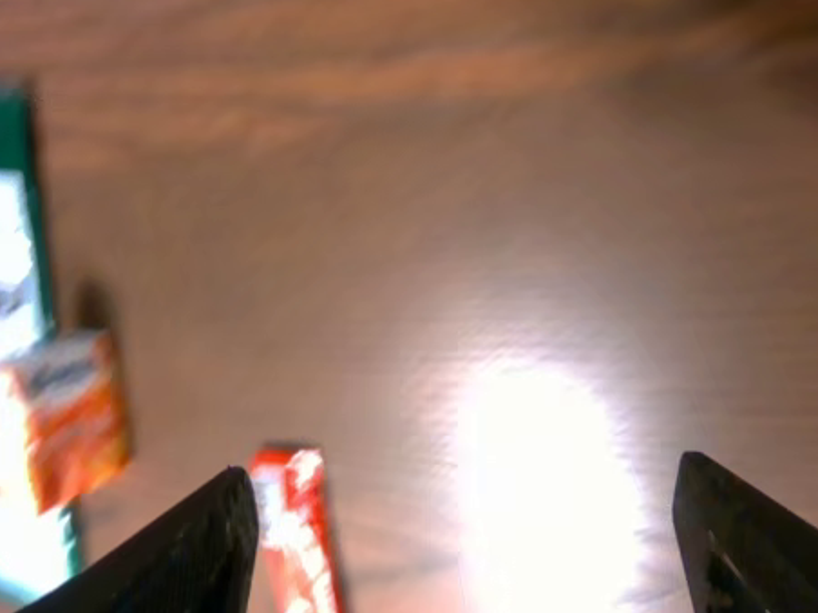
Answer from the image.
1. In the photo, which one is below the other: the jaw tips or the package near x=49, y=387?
The jaw tips.
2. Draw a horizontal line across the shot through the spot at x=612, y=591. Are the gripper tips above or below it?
Above.
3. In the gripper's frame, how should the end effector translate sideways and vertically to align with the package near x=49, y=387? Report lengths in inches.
7.2 inches left, then 3.0 inches down.
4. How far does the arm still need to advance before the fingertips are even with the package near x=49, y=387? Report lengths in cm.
14.8 centimeters.
